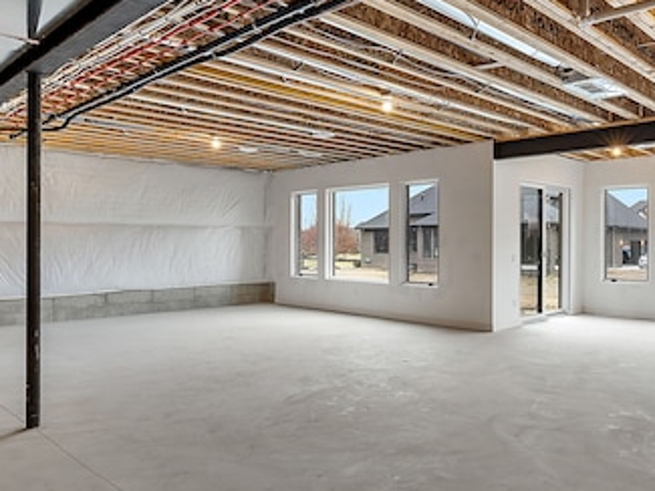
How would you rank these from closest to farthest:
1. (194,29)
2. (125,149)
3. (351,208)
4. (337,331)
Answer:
(194,29)
(337,331)
(125,149)
(351,208)

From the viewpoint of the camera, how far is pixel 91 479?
10.2 ft

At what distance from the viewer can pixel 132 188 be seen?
9.53 m

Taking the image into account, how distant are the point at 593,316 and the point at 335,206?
14.6 feet

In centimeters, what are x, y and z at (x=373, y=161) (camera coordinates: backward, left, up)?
(-865, -75, 126)

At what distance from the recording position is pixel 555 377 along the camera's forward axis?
14.9ft

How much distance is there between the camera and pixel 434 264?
29.3ft

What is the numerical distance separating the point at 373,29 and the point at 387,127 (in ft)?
9.79

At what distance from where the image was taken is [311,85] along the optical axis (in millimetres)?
4881

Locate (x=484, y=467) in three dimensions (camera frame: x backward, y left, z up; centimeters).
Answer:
(-283, -81, -115)

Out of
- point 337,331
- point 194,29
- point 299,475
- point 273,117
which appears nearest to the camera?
point 299,475

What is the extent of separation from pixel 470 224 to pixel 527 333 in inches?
61.9

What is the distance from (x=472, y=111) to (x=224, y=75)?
2268 mm

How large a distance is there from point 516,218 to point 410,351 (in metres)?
2.55

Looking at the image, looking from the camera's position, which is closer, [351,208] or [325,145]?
[325,145]

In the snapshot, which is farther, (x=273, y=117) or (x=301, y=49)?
(x=273, y=117)

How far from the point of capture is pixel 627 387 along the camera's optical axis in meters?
4.12

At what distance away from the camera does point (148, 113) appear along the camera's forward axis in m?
6.33

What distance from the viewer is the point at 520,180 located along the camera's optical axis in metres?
7.34

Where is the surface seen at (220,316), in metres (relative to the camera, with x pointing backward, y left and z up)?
(-9.08, 1.50, -1.07)

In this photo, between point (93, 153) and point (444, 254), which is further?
point (93, 153)

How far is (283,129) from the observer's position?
22.4ft

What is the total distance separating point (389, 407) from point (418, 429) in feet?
1.70
